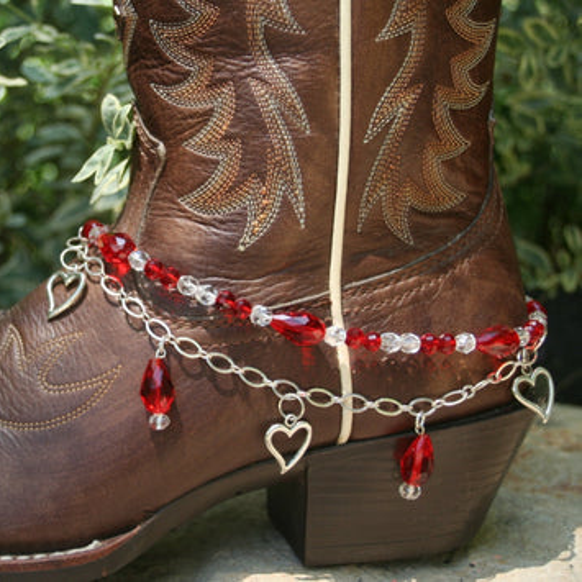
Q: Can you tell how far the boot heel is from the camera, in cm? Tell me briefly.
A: 40.8 cm, roughly.
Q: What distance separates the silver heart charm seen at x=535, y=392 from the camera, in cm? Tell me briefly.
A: Approximately 41.5 cm.
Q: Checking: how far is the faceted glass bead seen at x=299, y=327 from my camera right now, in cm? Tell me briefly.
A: 38.2 cm.
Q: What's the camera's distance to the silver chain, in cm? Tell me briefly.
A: 39.4 cm, roughly.
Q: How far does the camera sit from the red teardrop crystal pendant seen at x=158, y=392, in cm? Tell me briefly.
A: That's 38.4 cm.
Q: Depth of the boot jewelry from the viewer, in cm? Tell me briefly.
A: I'd say 38.2 cm.
